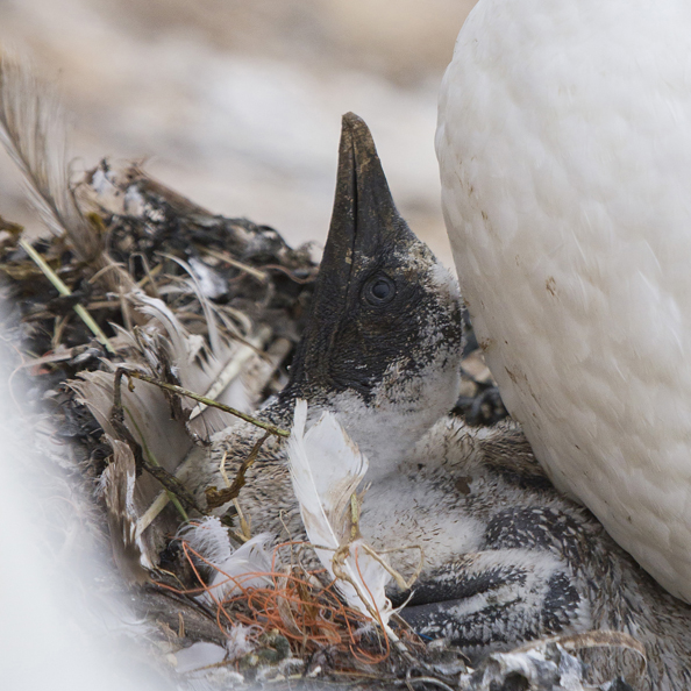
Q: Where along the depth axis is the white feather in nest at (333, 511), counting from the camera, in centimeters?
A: 56.7 cm
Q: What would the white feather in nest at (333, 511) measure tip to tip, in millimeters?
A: 79 mm
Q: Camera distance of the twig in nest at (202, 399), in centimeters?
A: 58.5 cm
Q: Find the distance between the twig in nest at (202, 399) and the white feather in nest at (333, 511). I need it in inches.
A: 2.2 in
